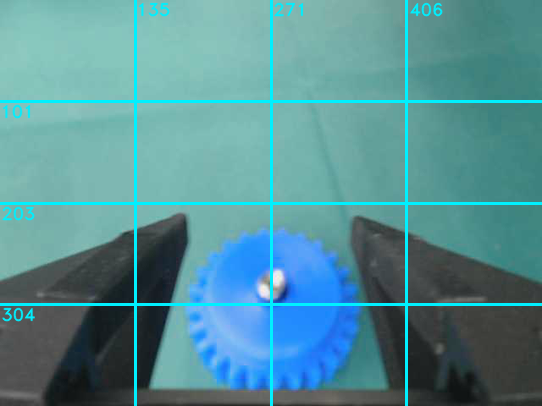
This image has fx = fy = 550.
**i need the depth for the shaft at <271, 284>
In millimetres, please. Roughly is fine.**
238 mm

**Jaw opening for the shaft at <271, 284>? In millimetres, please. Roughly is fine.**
12 mm

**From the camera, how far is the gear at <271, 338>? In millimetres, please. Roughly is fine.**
230 mm

